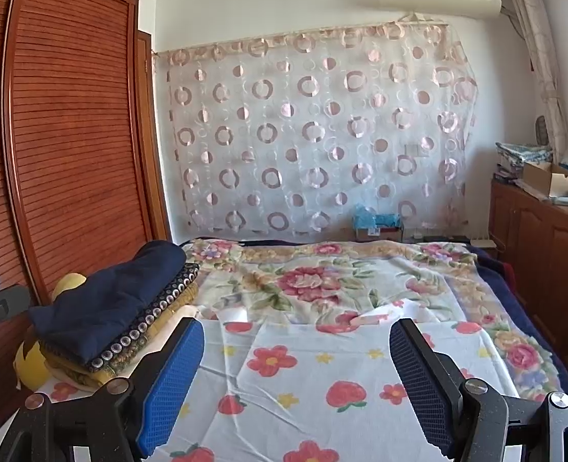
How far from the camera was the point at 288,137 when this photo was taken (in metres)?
2.05

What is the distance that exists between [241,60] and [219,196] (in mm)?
997

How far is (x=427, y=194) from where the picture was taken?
1963 millimetres

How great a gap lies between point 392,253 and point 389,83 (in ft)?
3.80

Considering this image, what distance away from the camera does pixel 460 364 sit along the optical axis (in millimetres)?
375

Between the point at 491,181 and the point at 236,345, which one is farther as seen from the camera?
the point at 491,181

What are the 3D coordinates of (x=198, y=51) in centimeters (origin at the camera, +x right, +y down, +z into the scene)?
(-63.2, -129.9, 196.6)

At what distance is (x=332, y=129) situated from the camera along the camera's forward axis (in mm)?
1981

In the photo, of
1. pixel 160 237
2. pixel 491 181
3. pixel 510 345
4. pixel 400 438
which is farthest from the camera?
pixel 491 181

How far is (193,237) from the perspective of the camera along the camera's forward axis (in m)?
2.42

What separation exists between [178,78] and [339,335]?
220.5cm

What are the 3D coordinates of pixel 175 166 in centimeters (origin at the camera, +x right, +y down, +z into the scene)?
(-82.3, -49.4, 226.4)

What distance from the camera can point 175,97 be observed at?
209.5cm

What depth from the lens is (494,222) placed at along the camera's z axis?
1828 mm

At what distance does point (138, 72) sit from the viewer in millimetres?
1232

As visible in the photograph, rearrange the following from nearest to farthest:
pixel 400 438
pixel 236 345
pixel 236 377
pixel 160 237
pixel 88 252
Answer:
pixel 400 438 → pixel 236 377 → pixel 236 345 → pixel 88 252 → pixel 160 237

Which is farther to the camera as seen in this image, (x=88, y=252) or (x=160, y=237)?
(x=160, y=237)

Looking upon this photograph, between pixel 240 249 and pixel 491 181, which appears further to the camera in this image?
pixel 491 181

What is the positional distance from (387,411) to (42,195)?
3.505 ft

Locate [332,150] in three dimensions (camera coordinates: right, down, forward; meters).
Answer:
(0.314, -0.535, 2.025)

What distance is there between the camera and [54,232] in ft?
2.75

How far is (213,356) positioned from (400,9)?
7.359 feet

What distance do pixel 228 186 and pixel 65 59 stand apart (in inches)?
59.91
